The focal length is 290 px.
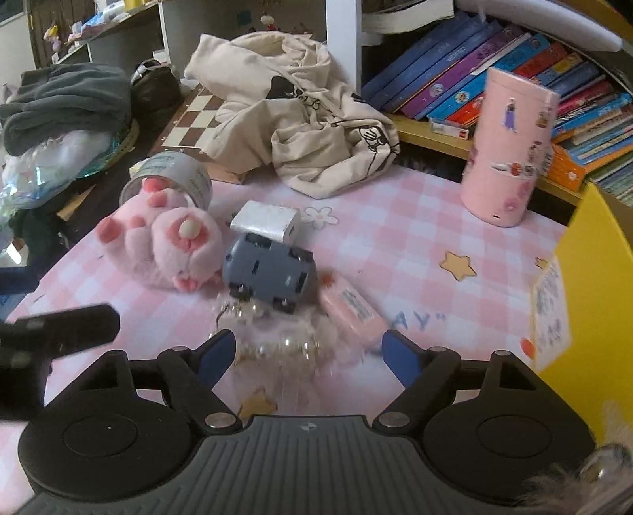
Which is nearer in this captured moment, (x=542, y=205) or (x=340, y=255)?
(x=340, y=255)

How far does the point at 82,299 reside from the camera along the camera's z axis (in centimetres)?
22.4

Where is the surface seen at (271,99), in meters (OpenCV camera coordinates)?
(-0.037, -0.180, 0.287)

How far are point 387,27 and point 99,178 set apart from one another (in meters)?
0.45

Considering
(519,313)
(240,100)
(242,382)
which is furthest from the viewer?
(240,100)

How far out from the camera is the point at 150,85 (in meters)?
0.33

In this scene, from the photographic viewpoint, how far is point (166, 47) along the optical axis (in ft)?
1.48

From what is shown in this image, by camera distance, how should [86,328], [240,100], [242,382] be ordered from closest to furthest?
[86,328] → [242,382] → [240,100]

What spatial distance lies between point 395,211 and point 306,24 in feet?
1.77

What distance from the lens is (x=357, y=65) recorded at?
0.30 m

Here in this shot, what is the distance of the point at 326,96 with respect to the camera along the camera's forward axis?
297 millimetres

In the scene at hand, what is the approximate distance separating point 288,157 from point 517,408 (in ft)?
1.00

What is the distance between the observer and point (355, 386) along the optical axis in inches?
6.77

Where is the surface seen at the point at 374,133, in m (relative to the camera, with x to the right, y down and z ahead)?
(0.079, -0.148, 0.307)

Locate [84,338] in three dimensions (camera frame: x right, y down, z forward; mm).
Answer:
(-89, 30, 92)

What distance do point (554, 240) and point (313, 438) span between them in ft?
1.20

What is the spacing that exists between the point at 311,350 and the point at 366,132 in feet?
0.82

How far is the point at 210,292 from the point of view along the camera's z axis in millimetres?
227

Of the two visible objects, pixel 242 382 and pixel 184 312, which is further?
pixel 184 312

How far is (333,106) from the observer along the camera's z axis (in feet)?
0.99

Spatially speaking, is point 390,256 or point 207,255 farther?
point 390,256

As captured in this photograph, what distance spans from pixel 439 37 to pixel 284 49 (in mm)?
216

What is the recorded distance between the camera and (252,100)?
0.946 feet
